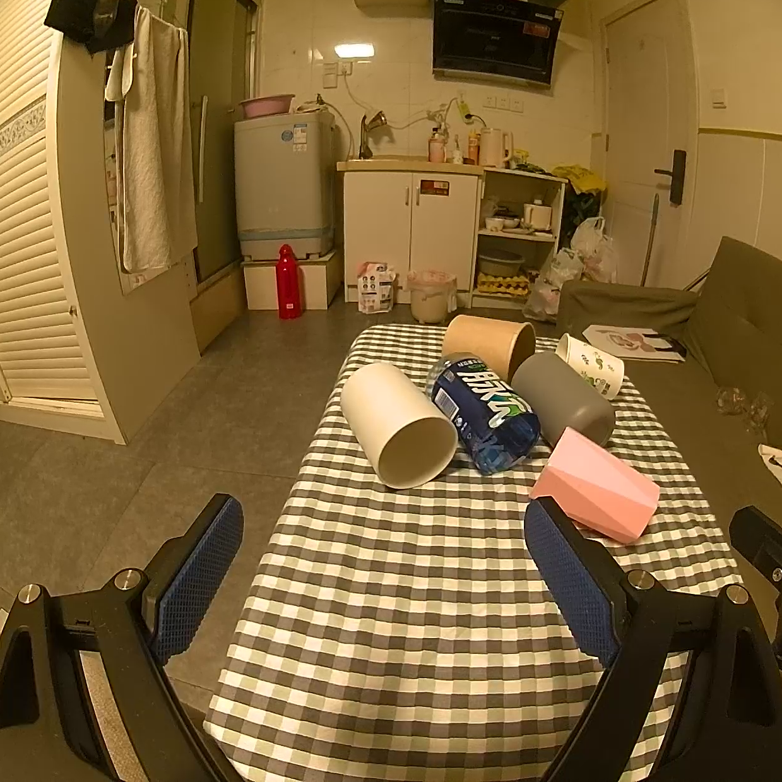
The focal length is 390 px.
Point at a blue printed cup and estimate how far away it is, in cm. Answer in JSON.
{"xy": [485, 413], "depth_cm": 30.3}
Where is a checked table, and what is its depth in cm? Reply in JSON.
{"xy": [416, 599], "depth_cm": 22.6}
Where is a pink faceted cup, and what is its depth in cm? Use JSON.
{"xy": [596, 486], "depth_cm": 24.5}
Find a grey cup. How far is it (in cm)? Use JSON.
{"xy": [564, 397], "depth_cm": 32.8}
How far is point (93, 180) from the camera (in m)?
0.762
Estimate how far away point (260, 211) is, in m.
1.793
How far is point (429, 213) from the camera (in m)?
1.860
